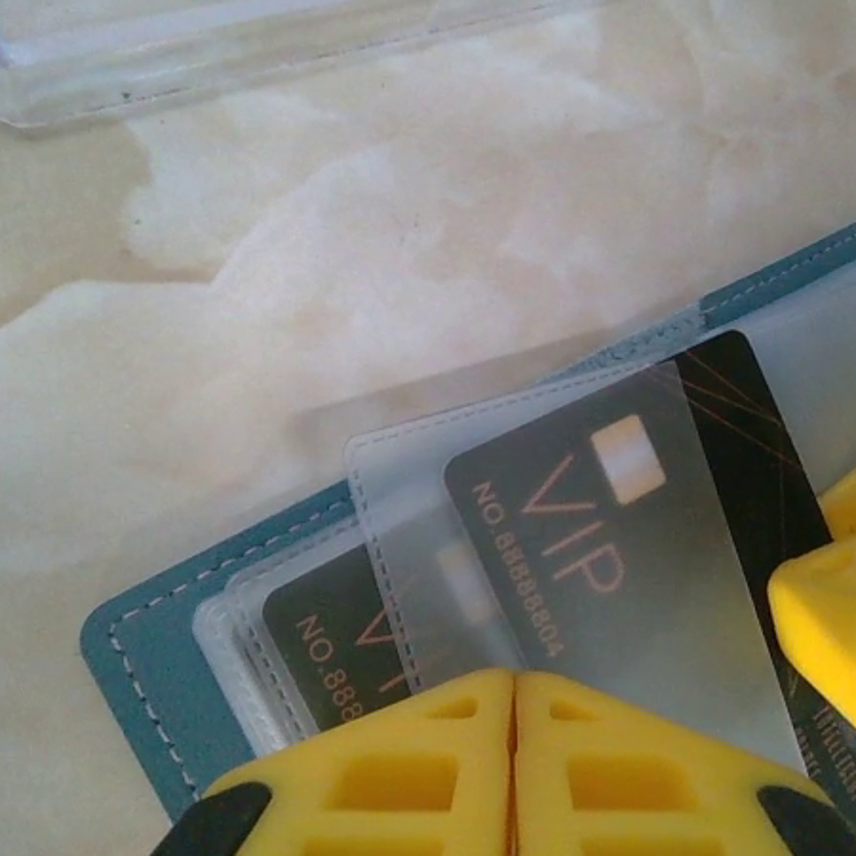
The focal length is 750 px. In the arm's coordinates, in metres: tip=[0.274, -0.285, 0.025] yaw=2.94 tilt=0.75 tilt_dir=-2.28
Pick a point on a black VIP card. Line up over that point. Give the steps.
Black VIP card: at (326, 621)
Spot straight below the gripper: (473, 693)
Offset right in the image ≈ -0.023 m
Offset up in the image ≈ 0.012 m
Image right, in the arm's axes = (cos(yaw), sin(yaw)) = (cos(2.94), sin(2.94)) = (-0.980, 0.200)
Image up, in the arm's axes = (-sin(yaw), cos(yaw)) = (-0.200, -0.980)
Move = offset right * image right + offset up * image up = -0.023 * (-0.980, 0.200) + 0.012 * (-0.200, -0.980) = (0.020, -0.016) m
Target = tip + move = (0.274, -0.285) + (0.020, -0.016) = (0.294, -0.301) m
Distance to move = sqrt(0.020^2 + (-0.016)^2) = 0.026 m
Lined up before the move (within 0.02 m)? 0.026 >= 0.02, so no
